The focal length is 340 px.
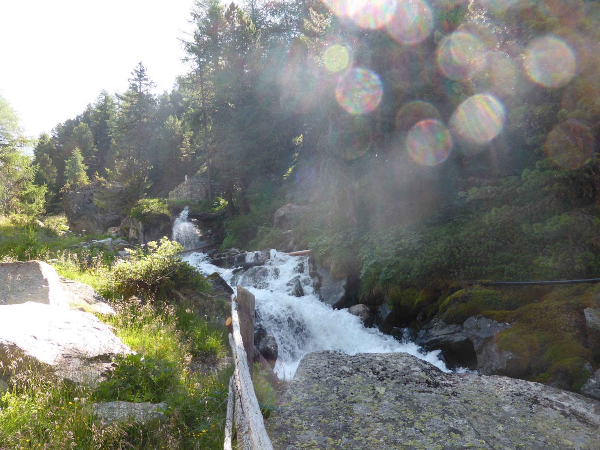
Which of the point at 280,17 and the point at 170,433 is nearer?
the point at 170,433

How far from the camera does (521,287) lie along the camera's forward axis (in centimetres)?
682

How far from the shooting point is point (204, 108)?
2441 centimetres

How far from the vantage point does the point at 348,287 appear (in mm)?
10453

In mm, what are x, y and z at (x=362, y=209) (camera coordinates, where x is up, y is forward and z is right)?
(576, 12383, 2255)

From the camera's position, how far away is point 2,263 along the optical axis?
233 inches

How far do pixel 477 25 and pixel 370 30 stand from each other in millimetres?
3421

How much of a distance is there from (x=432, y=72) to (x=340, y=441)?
10343 mm

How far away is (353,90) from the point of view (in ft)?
36.9

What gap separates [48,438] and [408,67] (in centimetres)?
1186

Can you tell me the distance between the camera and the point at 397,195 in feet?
37.0

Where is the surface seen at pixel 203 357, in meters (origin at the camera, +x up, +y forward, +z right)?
(-2.07, 5.37, -1.51)

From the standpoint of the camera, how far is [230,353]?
5.60 metres

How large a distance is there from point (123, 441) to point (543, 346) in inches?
226

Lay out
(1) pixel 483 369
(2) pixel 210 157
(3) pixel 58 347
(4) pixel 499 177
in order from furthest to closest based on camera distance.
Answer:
(2) pixel 210 157, (4) pixel 499 177, (1) pixel 483 369, (3) pixel 58 347

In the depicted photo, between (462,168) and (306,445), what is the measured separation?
31.1 ft

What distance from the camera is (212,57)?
23.2 metres

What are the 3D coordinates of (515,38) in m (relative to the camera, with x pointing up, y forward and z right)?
(4.17, 7.67, 4.81)

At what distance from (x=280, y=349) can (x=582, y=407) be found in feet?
17.7

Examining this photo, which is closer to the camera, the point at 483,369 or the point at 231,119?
the point at 483,369

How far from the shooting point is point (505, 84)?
7.73 meters

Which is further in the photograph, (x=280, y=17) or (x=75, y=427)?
(x=280, y=17)

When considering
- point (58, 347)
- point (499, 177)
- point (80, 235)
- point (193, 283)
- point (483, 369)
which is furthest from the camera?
point (80, 235)
